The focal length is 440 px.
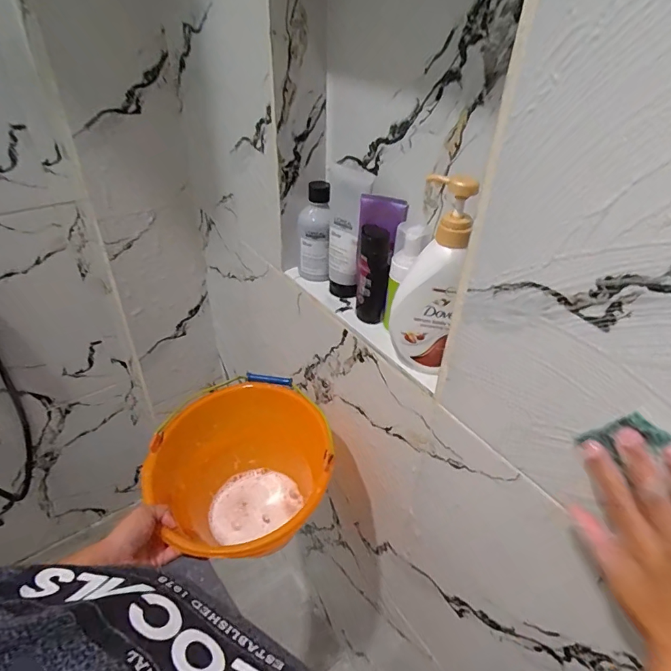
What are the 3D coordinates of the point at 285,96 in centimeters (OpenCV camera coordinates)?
(-6.4, -30.7, 56.9)

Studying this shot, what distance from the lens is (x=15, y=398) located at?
1.086m

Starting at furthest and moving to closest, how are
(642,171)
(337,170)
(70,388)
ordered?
(70,388) → (337,170) → (642,171)

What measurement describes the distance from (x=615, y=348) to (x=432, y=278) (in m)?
0.190

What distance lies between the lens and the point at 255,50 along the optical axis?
834 millimetres

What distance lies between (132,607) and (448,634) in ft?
1.921

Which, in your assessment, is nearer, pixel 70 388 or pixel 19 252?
pixel 19 252

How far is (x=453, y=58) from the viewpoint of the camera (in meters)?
0.436

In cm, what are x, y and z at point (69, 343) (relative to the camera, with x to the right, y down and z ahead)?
(-65.0, 2.0, 108.5)

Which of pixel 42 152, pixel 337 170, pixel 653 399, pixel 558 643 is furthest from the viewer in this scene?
pixel 42 152

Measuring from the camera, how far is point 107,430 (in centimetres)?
128.3

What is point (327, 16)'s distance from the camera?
1.842 ft

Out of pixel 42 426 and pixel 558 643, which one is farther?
pixel 42 426

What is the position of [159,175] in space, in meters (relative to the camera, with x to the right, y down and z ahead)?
(-0.359, -0.327, 0.908)

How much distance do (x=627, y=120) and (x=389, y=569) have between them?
734 mm

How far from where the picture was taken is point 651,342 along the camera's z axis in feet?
0.967

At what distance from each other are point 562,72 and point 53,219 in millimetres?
987

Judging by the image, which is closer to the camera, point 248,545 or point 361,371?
point 248,545

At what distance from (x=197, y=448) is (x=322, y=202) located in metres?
0.429

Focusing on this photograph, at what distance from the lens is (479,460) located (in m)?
0.479

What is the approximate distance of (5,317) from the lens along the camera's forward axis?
38.50 inches

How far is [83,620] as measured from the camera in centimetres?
25.9

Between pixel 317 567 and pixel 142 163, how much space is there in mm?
1167
